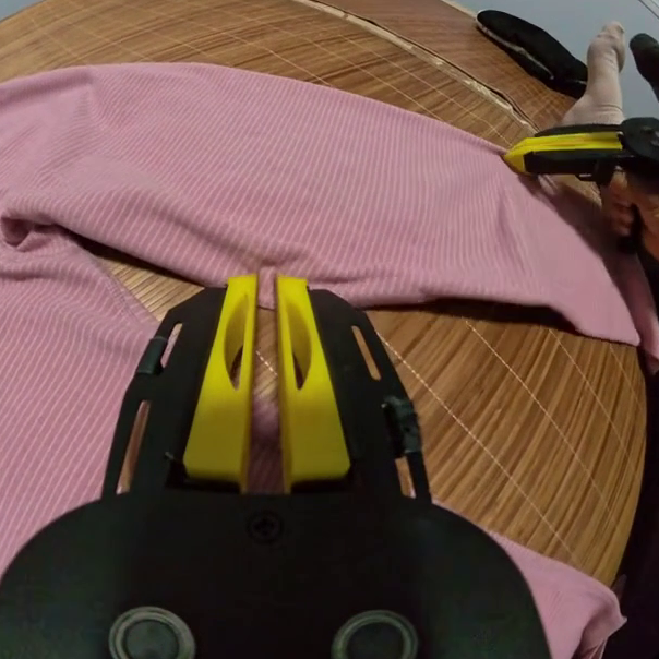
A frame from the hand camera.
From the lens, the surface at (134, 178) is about 0.166 m away.
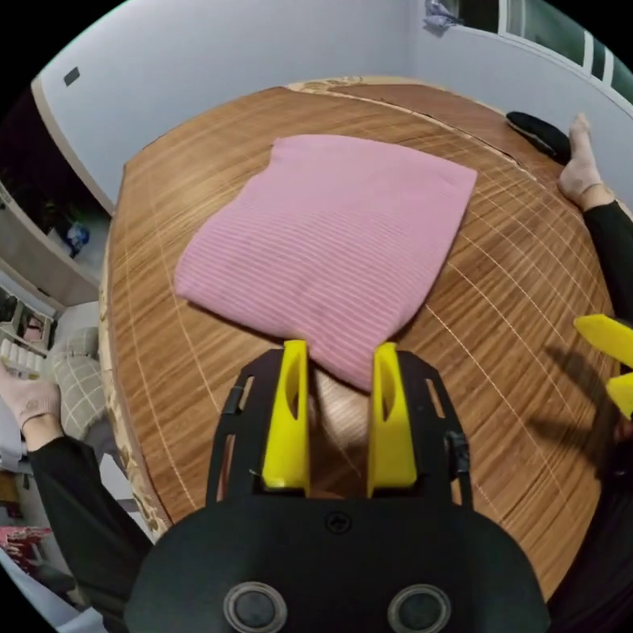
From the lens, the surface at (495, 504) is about 0.115 m away.
